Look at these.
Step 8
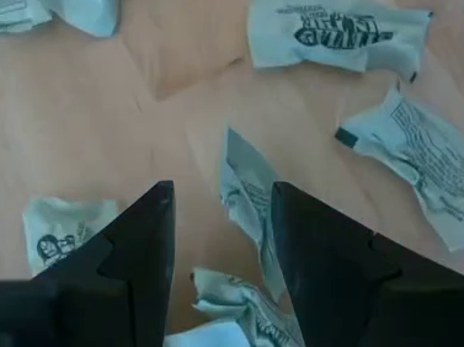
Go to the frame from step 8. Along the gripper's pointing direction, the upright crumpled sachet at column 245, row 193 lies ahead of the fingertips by 0.4 inches.
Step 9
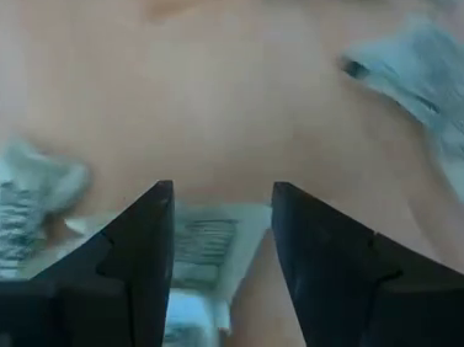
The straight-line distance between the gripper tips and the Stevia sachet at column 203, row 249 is 0.6 inches.
